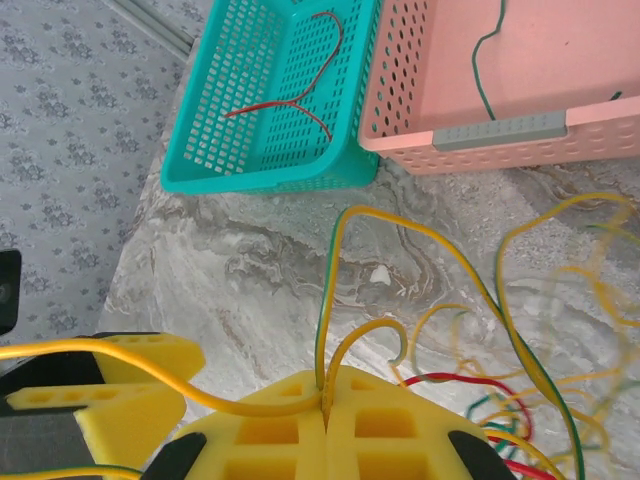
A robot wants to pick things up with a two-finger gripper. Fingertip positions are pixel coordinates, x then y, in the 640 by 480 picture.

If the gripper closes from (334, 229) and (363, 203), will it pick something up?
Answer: Yes

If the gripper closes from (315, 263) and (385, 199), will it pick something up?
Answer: Yes

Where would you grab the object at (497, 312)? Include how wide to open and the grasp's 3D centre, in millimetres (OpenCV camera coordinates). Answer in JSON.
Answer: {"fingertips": [[321, 256], [370, 200]], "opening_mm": 41, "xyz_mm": [13, -6, 210]}

